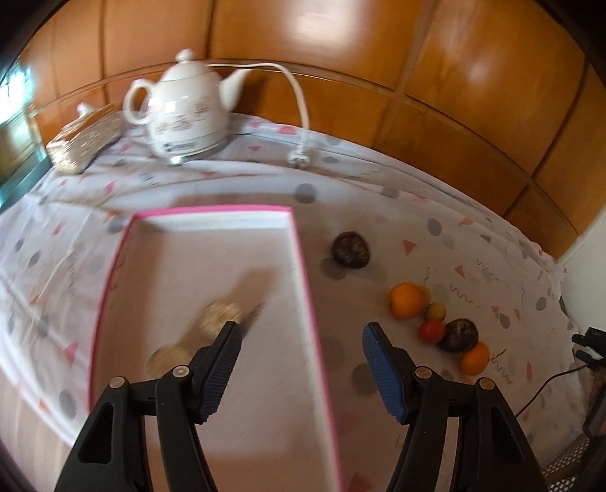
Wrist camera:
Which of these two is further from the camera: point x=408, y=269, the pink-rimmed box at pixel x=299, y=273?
Point x=408, y=269.

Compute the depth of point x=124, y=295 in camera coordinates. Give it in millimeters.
178 mm.

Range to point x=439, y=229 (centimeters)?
33.2 cm.

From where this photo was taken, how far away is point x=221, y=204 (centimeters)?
27.2 cm.

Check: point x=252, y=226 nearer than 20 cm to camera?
No.

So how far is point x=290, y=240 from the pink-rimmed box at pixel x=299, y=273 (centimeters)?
4.9 cm.

